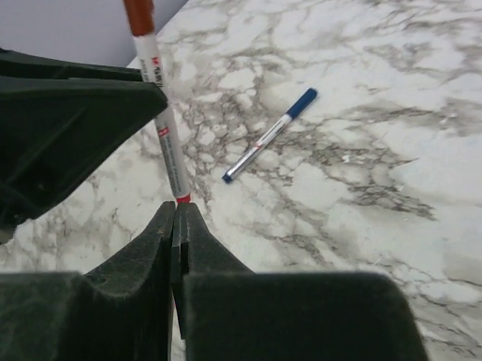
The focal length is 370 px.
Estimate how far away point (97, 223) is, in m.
0.47
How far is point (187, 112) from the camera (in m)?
0.51
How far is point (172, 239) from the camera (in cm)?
10.2
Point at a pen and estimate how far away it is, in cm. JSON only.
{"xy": [303, 101], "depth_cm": 40.2}
